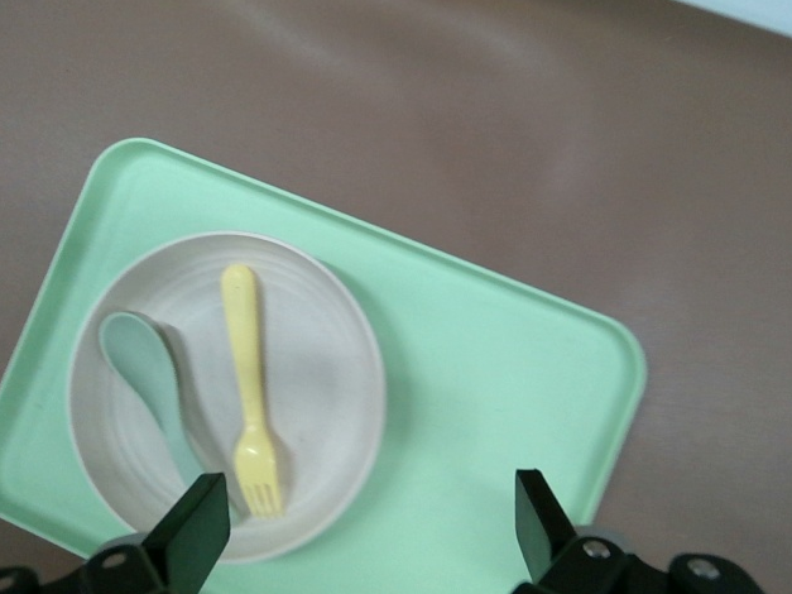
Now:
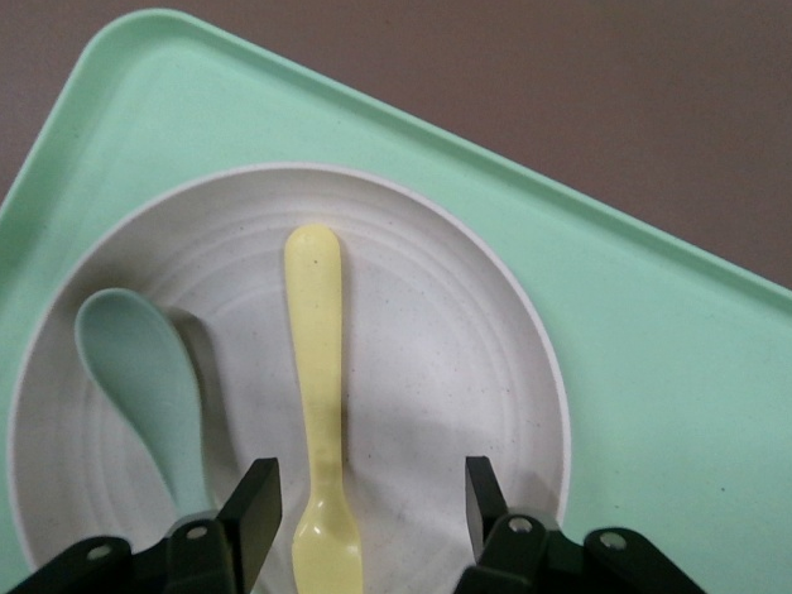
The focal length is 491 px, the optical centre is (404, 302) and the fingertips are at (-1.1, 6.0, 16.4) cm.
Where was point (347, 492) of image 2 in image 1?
[266, 426]
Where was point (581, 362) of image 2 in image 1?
[407, 337]
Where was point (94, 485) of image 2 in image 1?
[117, 430]
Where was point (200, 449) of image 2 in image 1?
[178, 406]
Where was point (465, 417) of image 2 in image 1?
[335, 376]
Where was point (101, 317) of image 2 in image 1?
[114, 330]
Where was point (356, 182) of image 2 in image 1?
[258, 240]
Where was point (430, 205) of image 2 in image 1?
[299, 252]
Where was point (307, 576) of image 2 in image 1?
[243, 474]
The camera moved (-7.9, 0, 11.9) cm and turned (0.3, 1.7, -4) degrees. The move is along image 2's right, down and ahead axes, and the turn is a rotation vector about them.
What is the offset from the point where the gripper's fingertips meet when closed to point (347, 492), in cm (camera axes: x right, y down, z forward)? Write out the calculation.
Same point in image 1: (266, 426)
Lens distortion: small
Without the rotation = (266, 426) rotated by (-0.3, -1.7, 4) degrees = (241, 419)
Parallax in x = 241 − 347 = -106 px
Pixels from centre = 241 − 404 = -163 px
Depth = (focal length × move right − pixels from centre × move ahead) ÷ parallax = (491 × (-7.9) − (-163) × 11.9) ÷ (-106) = (-3878.9 − (-1939.7)) ÷ (-106) = -1939.2 ÷ (-106) = 18.3 cm
Right of the camera = (x − centre x) × depth ÷ focal length = (347 − 404) × 18.3 ÷ 491 = -2.1 cm
Down from the camera = (y − centre y) × depth ÷ focal length = (492 − 302) × 18.3 ÷ 491 = 7.1 cm
Offset = (right, down, depth) − fingertips = (-2.1, 7.1, 18.3) − (-1.1, 6.0, 16.4) = (-1.0, 1.1, 1.9) cm
Between the fingers? no
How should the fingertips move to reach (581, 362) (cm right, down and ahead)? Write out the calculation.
Same point in image 1: (407, 337)
Lens distortion: small
Without the rotation = (407, 337) rotated by (-0.3, -1.7, 4) degrees = (390, 339)
Parallax in x = 390 − 581 = -191 px
Pixels from centre = 390 − 404 = -14 px
Depth = (focal length × move right − pixels from centre × move ahead) ÷ parallax = (491 × (-7.9) − (-14) × 11.9) ÷ (-191) = (-3878.9 − (-166.6)) ÷ (-191) = -3712.3 ÷ (-191) = 19.4 cm
Right of the camera = (x − centre x) × depth ÷ focal length = (581 − 404) × 19.4 ÷ 491 = 7.0 cm
Down from the camera = (y − centre y) × depth ÷ focal length = (362 − 302) × 19.4 ÷ 491 = 2.4 cm
Offset = (right, down, depth) − fingertips = (7.0, 2.4, 19.4) − (-1.1, 6.0, 16.4) = (8.1, -3.6, 3.0) cm
Between the fingers? no
